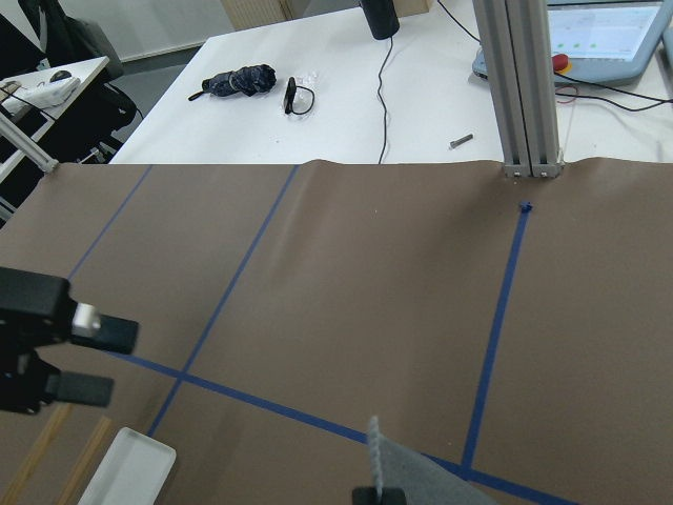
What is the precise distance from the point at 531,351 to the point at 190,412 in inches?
16.90

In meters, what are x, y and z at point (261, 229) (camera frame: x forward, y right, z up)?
(0.797, -0.125, 0.035)

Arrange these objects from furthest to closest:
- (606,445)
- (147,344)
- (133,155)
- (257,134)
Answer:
(133,155) > (257,134) > (147,344) > (606,445)

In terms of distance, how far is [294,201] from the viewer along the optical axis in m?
0.803

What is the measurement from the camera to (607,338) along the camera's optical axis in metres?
0.483

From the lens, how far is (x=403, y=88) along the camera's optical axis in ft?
3.413

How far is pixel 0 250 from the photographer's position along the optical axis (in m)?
1.137

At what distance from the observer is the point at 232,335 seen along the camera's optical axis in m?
0.688

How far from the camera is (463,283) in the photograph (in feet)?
1.923

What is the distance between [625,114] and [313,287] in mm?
557

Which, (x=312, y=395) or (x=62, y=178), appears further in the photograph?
(x=62, y=178)

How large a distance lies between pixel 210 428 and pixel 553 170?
0.537m

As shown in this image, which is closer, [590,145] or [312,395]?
[312,395]

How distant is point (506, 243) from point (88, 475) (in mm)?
618

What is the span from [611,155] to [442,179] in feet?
0.875

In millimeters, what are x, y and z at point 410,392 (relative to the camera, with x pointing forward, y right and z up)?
(533, 80, -156)

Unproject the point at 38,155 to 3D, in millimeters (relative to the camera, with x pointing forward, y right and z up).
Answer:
(1219, -752, 241)

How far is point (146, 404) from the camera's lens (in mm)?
678

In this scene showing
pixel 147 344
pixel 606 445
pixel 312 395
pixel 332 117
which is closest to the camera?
pixel 606 445

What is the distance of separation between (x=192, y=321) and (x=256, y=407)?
0.654 ft

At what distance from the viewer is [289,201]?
0.808m

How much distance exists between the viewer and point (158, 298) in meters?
0.802

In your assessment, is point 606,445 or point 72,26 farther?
point 72,26
